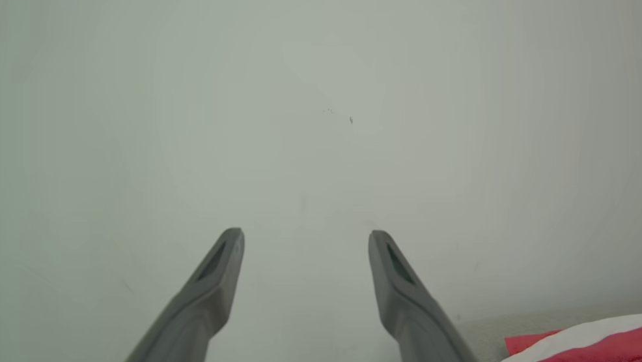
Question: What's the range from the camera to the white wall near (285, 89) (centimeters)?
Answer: That's 45.9 cm.

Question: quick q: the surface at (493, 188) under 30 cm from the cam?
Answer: No

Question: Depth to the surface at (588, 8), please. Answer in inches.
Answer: 17.0 in, roughly.

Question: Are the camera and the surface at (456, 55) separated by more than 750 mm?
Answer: No

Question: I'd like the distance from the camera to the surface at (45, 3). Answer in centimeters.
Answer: About 44.0 cm.

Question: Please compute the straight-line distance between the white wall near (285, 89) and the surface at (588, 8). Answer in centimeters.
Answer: I get 41.0 cm.

